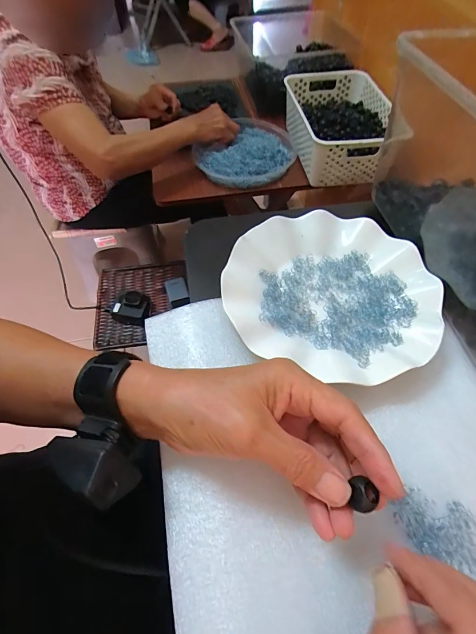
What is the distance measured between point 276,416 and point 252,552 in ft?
0.296

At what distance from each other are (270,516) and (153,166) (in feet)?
2.304

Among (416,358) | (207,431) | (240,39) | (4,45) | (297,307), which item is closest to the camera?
(207,431)

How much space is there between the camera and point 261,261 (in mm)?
323

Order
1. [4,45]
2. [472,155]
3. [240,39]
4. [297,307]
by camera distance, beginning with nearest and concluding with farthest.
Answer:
[297,307]
[4,45]
[472,155]
[240,39]

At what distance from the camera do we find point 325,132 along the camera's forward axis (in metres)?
0.765

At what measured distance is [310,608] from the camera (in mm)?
191

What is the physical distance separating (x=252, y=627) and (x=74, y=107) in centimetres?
76.1

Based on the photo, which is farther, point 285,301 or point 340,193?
point 340,193

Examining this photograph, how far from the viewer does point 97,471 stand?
0.187 metres

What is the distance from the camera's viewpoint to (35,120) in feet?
2.154

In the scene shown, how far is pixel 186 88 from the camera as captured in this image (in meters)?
0.946

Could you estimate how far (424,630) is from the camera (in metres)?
0.163

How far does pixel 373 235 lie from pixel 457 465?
0.213 metres

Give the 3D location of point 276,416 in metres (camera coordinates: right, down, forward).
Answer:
(0.022, 0.057, 0.193)

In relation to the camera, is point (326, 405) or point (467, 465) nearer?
point (326, 405)

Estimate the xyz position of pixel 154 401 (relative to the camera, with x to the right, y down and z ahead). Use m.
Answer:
(-0.049, 0.050, 0.195)

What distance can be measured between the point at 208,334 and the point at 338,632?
209 millimetres

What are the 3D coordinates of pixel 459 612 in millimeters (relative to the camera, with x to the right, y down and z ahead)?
(90, 121, 136)

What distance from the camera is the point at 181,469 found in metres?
0.237

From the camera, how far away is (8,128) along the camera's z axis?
699 millimetres

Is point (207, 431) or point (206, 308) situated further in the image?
point (206, 308)

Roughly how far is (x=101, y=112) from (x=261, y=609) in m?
0.994
